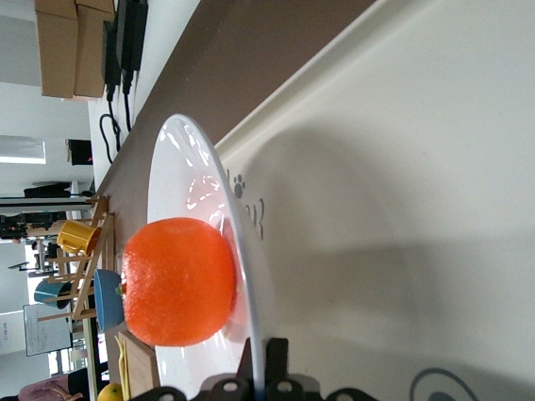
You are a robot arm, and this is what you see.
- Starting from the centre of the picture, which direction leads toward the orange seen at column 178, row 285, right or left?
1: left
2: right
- 1: left
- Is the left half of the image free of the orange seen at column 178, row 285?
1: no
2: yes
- 1: no
